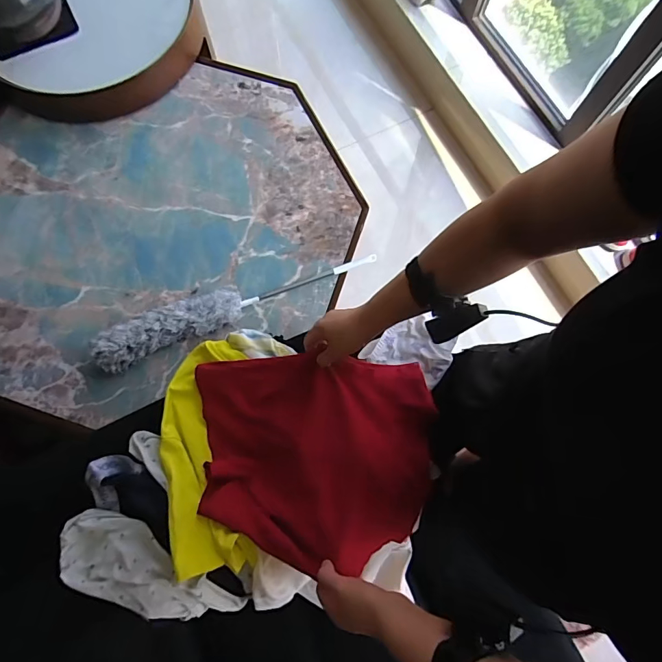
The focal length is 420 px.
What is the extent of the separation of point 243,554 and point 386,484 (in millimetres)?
233

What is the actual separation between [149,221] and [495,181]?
4.168 feet

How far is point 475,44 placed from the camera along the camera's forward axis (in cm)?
155.9

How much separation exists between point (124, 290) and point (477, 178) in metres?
1.327

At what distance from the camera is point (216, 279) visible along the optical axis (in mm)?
1143

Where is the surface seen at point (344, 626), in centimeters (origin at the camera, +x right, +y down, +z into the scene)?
(1.6, 34.9, 49.6)

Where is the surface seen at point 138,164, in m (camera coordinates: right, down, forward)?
(-0.555, -0.478, 1.204)

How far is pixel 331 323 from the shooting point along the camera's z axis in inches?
22.84

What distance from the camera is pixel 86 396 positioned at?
106.9 centimetres

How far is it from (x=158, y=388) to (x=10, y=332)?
0.432 metres

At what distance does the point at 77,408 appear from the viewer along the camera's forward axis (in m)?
1.056

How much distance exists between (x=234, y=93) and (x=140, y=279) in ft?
2.144

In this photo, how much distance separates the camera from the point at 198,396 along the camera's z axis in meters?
0.682

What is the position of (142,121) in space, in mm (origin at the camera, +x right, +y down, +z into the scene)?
(-568, -632, 1265)

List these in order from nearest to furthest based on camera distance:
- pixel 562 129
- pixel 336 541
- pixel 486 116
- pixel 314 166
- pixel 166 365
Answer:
pixel 336 541 → pixel 166 365 → pixel 314 166 → pixel 562 129 → pixel 486 116

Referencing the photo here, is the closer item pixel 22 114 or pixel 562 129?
pixel 22 114

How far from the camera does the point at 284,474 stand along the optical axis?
62.1cm

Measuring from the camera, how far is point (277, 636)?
2.820ft

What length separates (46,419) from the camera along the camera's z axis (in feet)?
3.490

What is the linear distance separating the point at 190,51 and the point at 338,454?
1306mm

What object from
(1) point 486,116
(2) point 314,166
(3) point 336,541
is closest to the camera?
(3) point 336,541

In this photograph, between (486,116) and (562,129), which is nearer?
(562,129)

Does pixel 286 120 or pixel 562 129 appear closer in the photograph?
pixel 286 120
